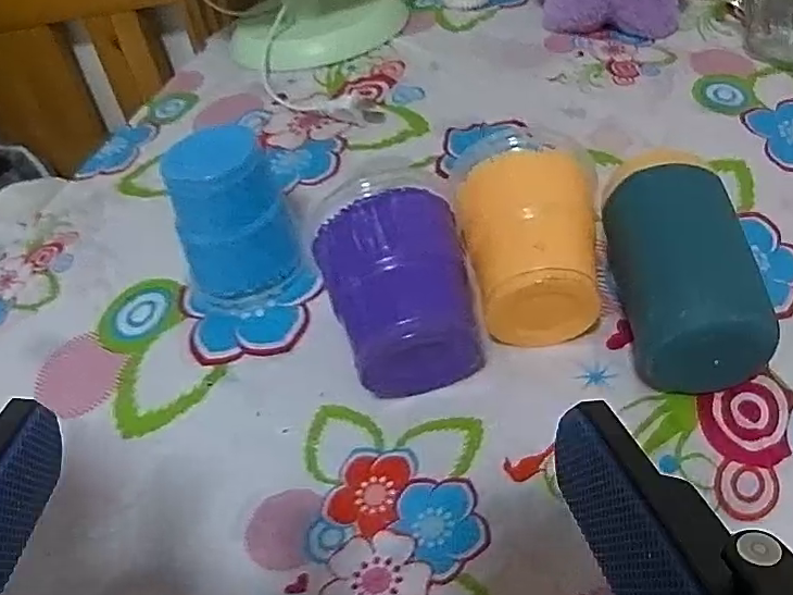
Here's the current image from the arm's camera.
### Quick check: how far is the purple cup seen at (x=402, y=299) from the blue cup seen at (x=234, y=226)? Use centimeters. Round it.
11 cm

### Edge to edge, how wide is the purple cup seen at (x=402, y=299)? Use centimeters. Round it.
6 cm

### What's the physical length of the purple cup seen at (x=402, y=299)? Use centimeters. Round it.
9 cm

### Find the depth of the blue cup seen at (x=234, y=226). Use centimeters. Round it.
34 cm

